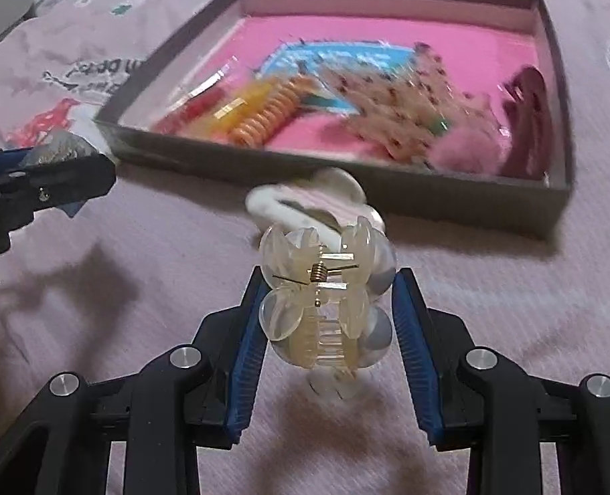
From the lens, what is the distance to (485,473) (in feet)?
0.170

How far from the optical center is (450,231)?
0.659 feet

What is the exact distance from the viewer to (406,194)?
7.67 inches

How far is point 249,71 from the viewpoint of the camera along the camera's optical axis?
0.311 metres

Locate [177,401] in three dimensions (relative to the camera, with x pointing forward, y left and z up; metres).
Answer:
(0.070, 0.023, -0.029)

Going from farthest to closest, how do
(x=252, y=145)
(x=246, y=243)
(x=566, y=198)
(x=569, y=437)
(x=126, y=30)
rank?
(x=126, y=30) > (x=252, y=145) > (x=246, y=243) > (x=566, y=198) > (x=569, y=437)

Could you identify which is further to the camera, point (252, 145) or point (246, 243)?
point (252, 145)

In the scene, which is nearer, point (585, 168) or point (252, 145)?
point (585, 168)

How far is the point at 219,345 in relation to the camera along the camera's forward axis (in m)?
0.087

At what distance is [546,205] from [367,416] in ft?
0.407

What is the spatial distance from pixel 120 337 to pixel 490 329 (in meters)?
0.178

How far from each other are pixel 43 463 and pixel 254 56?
0.337 metres

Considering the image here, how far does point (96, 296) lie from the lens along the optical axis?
0.210 meters

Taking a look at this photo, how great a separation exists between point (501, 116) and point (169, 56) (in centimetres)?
26.7

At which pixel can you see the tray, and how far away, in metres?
(336, 160), 0.193 metres

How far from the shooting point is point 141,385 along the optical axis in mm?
72

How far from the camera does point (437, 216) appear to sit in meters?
0.202

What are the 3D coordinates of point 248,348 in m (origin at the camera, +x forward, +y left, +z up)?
(0.088, 0.013, -0.023)

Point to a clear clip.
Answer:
(325, 301)
